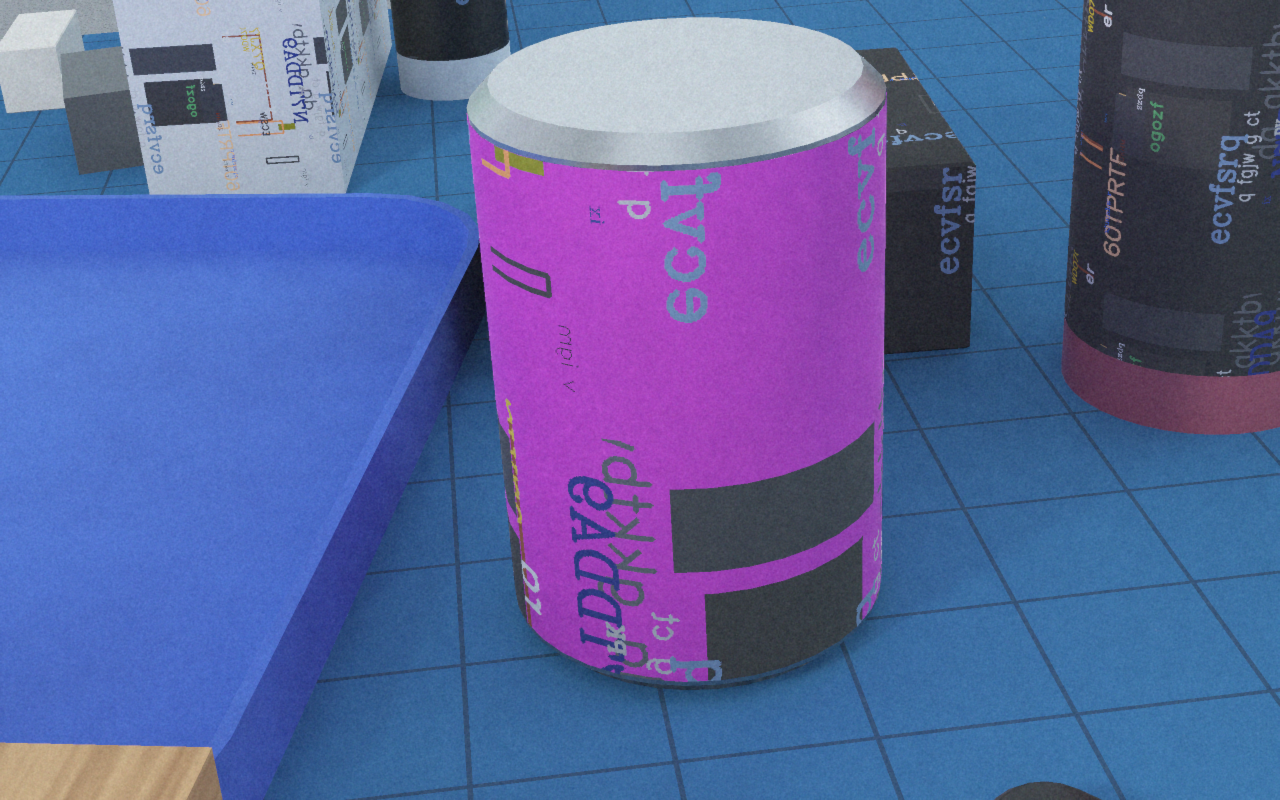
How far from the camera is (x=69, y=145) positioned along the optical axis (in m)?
0.640

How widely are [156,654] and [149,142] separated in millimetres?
261

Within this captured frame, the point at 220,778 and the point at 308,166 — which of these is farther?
the point at 308,166

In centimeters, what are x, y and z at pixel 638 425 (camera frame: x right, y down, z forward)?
(0.0, 0.4, 30.9)

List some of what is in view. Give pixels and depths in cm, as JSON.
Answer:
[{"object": "can", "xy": [687, 341], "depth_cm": 30.0}]

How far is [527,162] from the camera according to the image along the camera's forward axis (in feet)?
0.970

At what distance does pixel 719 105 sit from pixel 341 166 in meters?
0.299

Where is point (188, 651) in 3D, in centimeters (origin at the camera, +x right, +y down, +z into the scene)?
(-8.9, 4.9, 35.3)

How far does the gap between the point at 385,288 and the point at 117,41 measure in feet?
1.037

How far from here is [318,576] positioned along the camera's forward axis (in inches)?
13.68

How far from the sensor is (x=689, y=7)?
0.757 meters

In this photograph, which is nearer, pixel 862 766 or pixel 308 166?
pixel 862 766

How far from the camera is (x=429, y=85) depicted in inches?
26.04

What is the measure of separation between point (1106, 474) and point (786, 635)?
10.6 centimetres

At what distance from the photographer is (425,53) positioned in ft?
2.151

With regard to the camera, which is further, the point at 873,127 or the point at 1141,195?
the point at 1141,195

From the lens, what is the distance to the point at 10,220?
21.26 inches

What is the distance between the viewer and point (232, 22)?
1.814 ft
